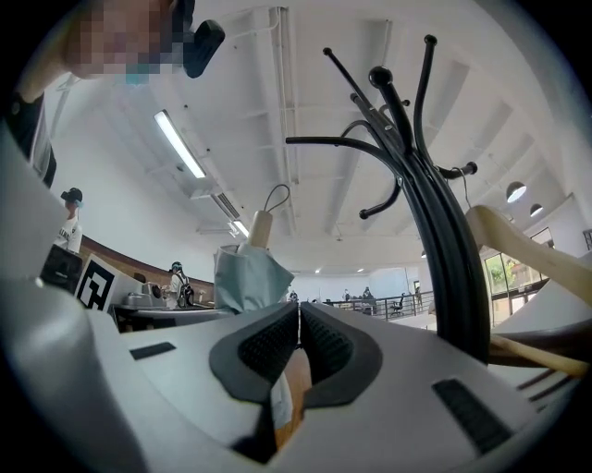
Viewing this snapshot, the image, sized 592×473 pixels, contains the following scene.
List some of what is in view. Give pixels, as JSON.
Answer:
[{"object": "coat stand", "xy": [445, 241]}]

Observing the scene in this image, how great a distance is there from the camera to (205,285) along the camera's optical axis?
3756mm

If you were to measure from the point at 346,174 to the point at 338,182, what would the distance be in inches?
10.82

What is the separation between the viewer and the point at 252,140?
197.7cm

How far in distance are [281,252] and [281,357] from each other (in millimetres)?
4551

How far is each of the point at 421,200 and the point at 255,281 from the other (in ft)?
0.672

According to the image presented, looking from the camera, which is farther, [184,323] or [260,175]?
[260,175]

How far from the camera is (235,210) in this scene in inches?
109.58

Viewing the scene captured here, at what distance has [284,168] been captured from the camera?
2.442 m

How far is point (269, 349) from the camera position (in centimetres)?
6.9

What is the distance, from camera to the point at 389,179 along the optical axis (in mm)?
2716

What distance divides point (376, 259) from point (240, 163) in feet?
15.760

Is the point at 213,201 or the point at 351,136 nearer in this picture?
the point at 351,136

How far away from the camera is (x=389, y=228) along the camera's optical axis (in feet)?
14.344

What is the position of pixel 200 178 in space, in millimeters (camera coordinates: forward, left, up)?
(2247, 1929, 1104)

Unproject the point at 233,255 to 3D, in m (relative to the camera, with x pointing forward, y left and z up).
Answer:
(0.133, 0.068, -0.020)

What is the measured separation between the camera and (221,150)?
205.6 cm

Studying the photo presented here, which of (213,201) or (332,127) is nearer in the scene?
(332,127)
